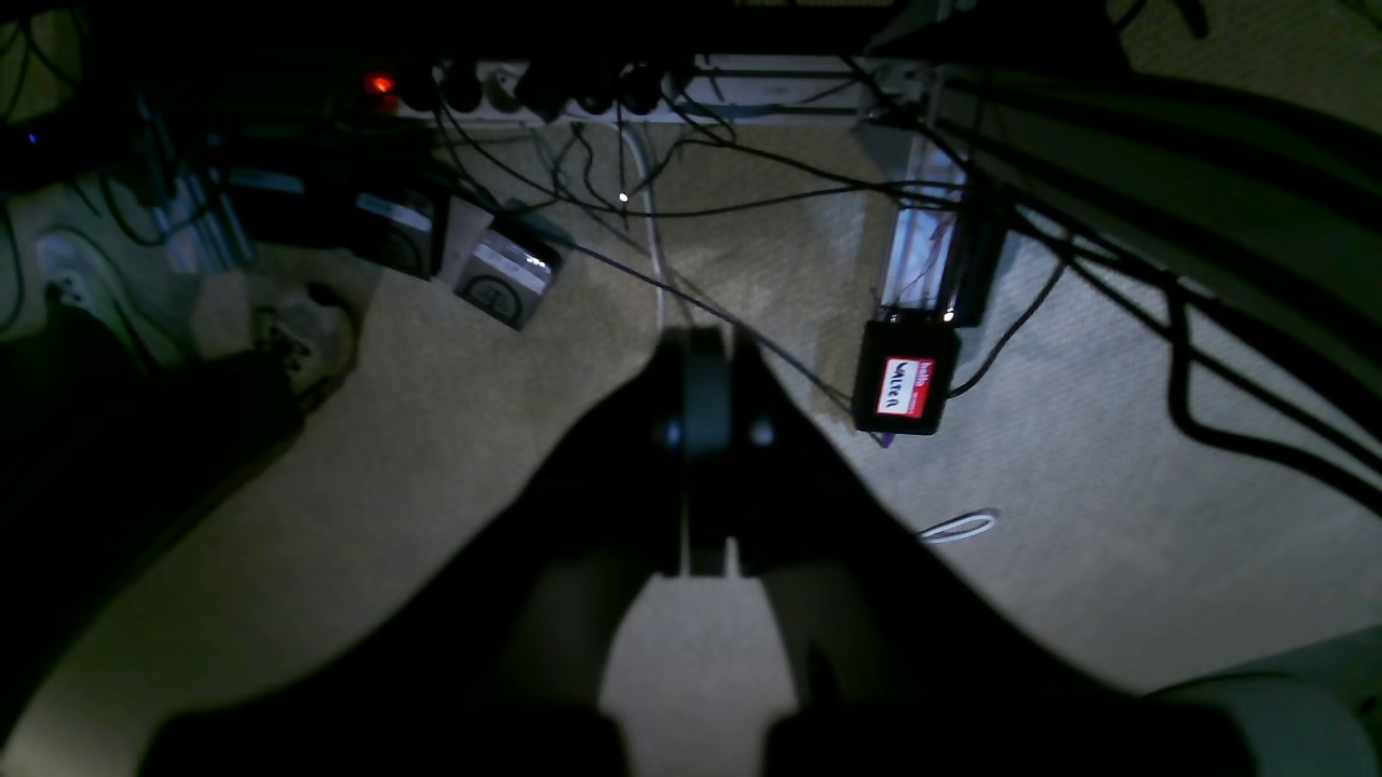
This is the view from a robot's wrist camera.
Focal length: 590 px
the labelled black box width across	9.1 cm
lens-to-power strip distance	47.8 cm
